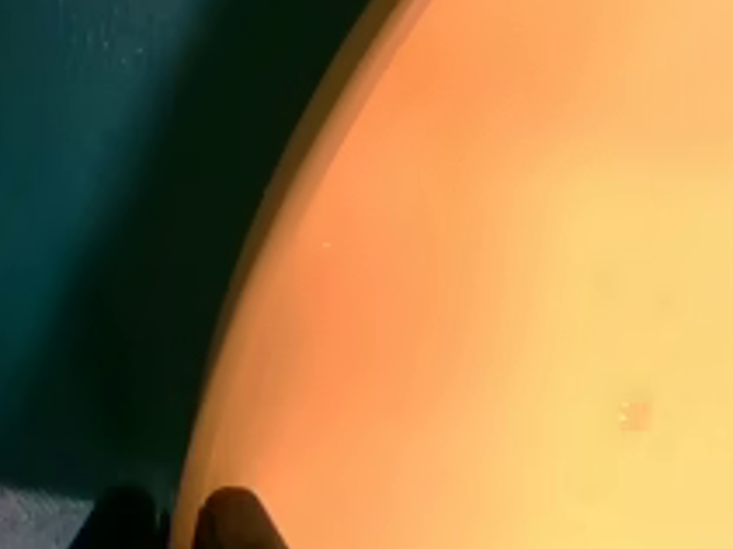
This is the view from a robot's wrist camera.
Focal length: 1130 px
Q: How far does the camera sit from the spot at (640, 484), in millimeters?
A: About 130 mm.
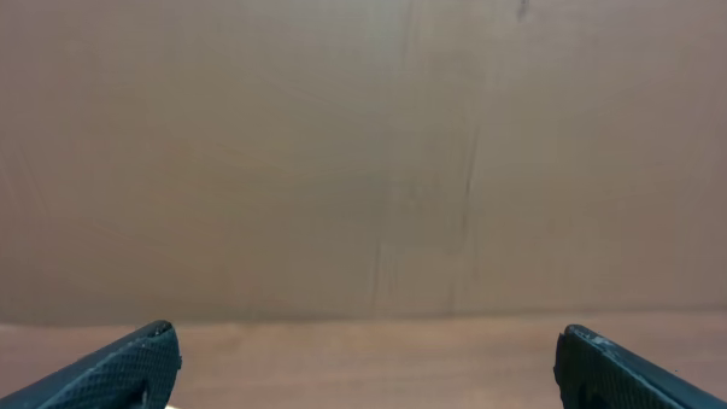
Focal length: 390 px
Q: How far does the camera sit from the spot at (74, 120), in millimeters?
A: About 529 mm.
